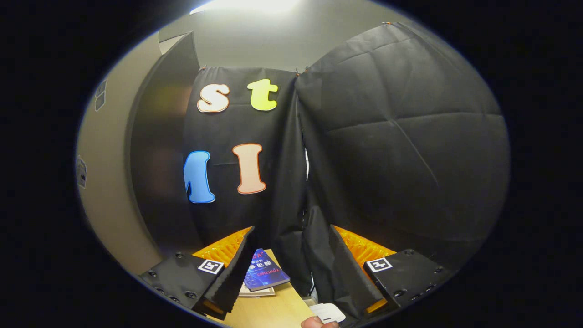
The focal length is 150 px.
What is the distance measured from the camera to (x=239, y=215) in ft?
2.585

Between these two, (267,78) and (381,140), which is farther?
(267,78)

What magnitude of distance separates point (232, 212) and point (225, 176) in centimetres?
25.3

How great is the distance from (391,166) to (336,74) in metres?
0.519

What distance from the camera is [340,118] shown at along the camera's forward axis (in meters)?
0.535

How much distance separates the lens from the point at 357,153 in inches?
18.78

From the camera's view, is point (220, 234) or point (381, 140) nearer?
point (381, 140)

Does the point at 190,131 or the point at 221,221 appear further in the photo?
the point at 221,221

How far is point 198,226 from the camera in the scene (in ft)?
2.148

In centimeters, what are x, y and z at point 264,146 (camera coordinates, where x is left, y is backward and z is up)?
(16.5, -84.3, 13.6)

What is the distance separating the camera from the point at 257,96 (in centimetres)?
80.7

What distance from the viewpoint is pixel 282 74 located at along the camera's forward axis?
880mm

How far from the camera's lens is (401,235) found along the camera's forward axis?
0.320 m

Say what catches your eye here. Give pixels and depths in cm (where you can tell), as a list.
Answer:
- bench (268,309)
- book (263,271): 42.1 cm

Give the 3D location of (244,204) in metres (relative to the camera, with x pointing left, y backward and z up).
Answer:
(0.286, -0.801, -0.248)

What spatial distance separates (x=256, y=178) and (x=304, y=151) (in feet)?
1.104

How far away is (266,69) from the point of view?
833 millimetres

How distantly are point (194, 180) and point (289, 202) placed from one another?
56.6 centimetres
